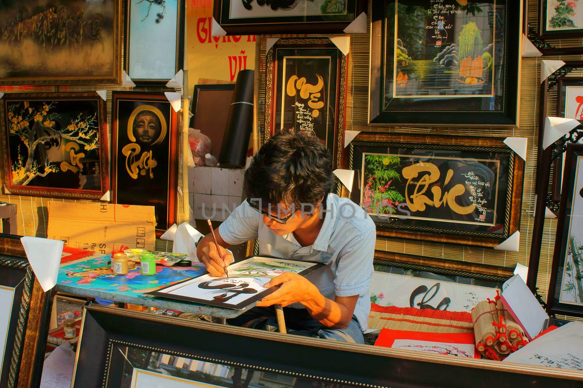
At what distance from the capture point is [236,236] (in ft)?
7.12

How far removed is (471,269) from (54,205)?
11.8 feet

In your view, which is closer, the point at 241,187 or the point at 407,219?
the point at 407,219

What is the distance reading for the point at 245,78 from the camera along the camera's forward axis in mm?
4342

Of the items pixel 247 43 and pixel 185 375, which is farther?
pixel 247 43

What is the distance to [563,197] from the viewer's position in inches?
77.9

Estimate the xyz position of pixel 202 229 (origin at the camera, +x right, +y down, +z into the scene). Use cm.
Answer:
(-84, 34, 450)

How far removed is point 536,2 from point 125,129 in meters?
3.21

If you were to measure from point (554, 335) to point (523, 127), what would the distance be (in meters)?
2.04

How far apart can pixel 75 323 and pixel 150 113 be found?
2165 millimetres

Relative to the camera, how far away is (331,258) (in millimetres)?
1949

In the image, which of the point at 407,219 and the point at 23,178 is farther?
the point at 23,178

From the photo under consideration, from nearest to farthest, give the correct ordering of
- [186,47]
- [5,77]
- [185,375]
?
1. [185,375]
2. [186,47]
3. [5,77]

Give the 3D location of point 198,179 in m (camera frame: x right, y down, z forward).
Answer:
(-0.83, -0.13, 4.25)

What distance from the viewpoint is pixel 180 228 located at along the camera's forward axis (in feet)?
12.5

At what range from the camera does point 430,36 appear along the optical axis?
305cm

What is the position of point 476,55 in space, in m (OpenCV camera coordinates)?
(1.16, -0.86, 2.96)

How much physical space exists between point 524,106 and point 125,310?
2.76m

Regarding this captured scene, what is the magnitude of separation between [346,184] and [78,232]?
250 centimetres

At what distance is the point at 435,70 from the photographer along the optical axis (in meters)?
3.05

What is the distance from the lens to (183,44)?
384cm

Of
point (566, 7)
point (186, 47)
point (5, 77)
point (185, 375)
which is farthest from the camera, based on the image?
point (5, 77)

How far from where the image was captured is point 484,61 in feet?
9.66
